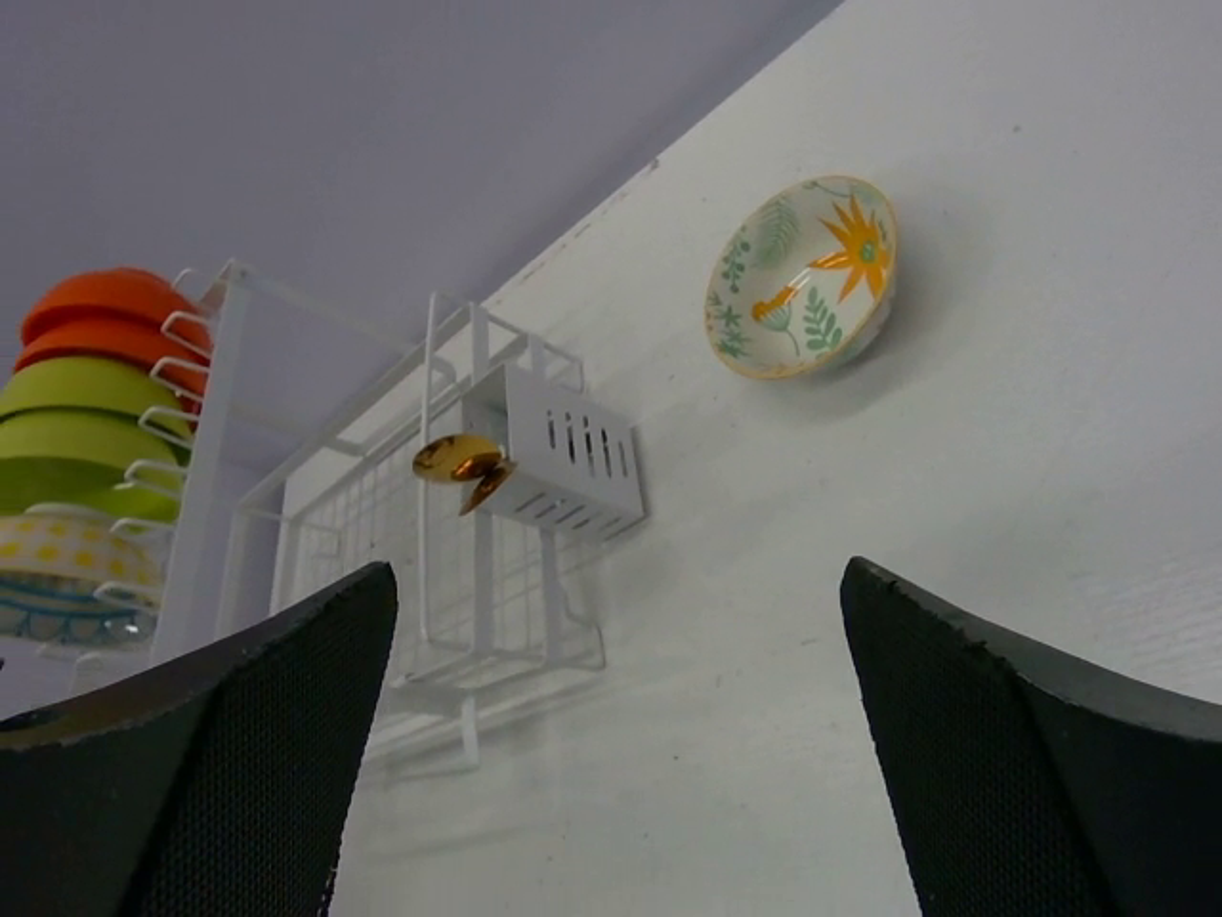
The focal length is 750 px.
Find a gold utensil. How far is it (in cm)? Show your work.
Pixel: (464, 457)
Edge pixels: (413, 458), (501, 458)
Size in pixels = 501 − 413 = 88 px
Actual size ≈ 4.6 cm
Depth = focal length × actual size / size in pixels = 750 × 4.6 / 88 = 39.2 cm
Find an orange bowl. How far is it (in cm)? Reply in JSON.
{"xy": [117, 339], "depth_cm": 45.5}
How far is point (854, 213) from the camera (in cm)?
41.9
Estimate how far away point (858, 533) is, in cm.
40.0
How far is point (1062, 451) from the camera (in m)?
0.342
